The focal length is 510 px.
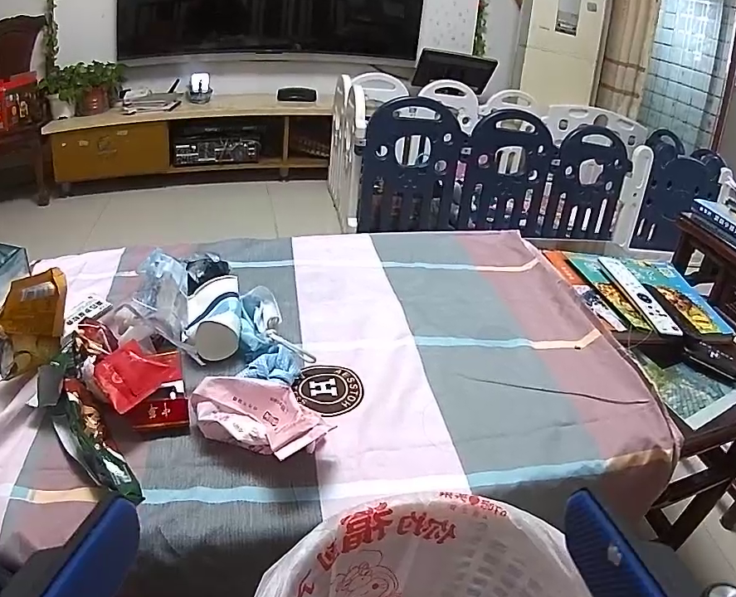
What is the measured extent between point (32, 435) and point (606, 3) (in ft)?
10.07

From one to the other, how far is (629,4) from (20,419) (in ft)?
10.76

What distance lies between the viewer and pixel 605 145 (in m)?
1.82

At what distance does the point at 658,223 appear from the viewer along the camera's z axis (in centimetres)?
205.9

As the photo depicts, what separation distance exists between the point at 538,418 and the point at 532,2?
8.723 feet

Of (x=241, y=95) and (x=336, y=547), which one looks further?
(x=241, y=95)

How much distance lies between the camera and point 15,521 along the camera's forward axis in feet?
1.05

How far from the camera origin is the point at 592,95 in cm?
260.0

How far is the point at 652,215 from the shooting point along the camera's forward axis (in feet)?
6.68

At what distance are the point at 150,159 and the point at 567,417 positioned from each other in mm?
2332

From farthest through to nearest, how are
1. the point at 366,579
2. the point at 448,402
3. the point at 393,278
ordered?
the point at 393,278
the point at 448,402
the point at 366,579

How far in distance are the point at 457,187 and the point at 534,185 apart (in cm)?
31.8

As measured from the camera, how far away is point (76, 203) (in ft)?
7.24

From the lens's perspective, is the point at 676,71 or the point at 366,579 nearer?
the point at 366,579

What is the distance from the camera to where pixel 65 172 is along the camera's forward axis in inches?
85.91

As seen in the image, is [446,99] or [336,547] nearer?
[336,547]

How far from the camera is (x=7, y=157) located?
2.31 metres

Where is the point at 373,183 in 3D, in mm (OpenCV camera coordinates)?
(21, -407, 1779)

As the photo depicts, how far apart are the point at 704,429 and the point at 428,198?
1.44 meters

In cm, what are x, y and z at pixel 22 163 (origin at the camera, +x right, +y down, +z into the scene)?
(-195.8, -82.6, 237.5)

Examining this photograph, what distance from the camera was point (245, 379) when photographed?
0.44 metres

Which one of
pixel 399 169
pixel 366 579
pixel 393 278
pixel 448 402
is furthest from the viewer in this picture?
pixel 399 169

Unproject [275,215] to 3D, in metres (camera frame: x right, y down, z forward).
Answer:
(-0.400, -0.365, 2.177)
